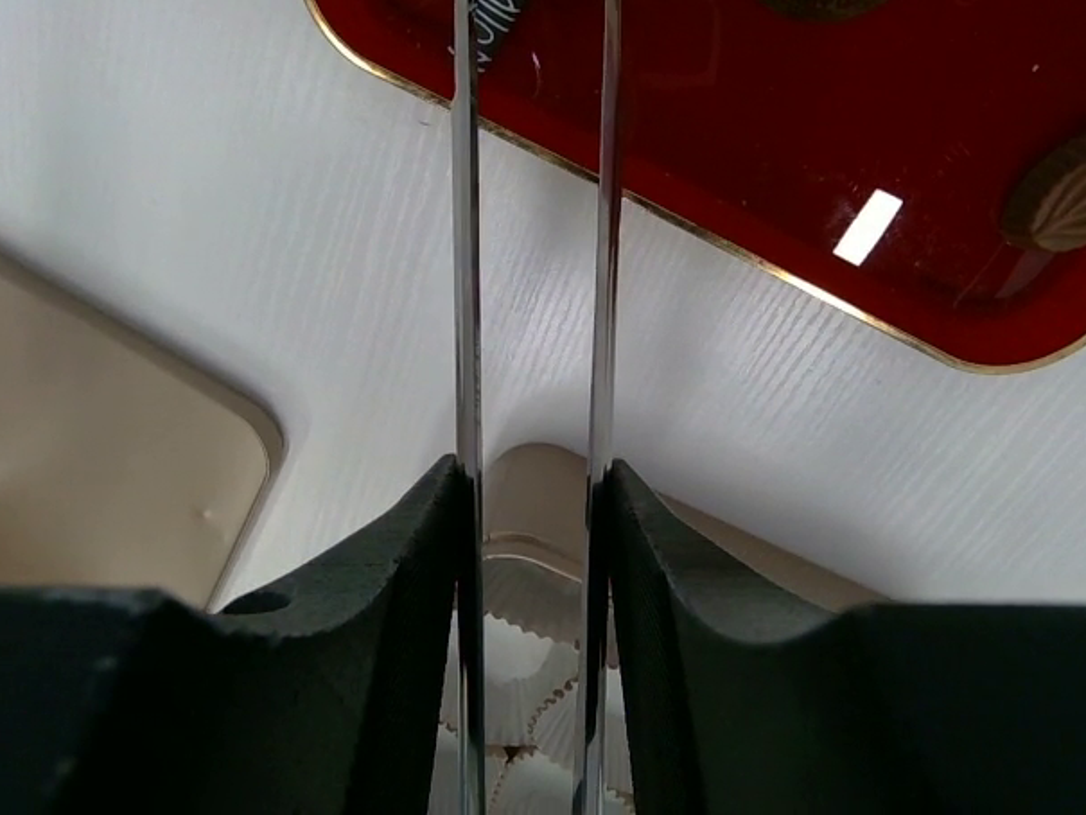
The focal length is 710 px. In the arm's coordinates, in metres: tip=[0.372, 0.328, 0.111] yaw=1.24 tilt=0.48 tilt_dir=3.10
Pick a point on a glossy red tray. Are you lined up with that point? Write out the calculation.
Glossy red tray: pixel (792, 92)
Going straight down, the gripper lands at: (579, 326)
Gap right in the image ≈ 0.057 m
Gap up in the image ≈ 0.074 m
Image right, in the arm's axes = (cos(yaw), sin(yaw)) = (cos(1.24), sin(1.24)) = (0.325, 0.946)
Image up, in the arm's axes = (-sin(yaw), cos(yaw)) = (-0.946, 0.325)
Move = gap right × image right + gap up × image up = 0.057 × (0.325, 0.946) + 0.074 × (-0.946, 0.325) = (-0.051, 0.078) m
New position = tip + move = (0.372, 0.328) + (-0.051, 0.078) = (0.321, 0.406) m
Distance to move = √((-0.051)² + 0.078²) = 0.093 m
Lined up (within 0.02 m)? 0.093 ≥ 0.02, so no
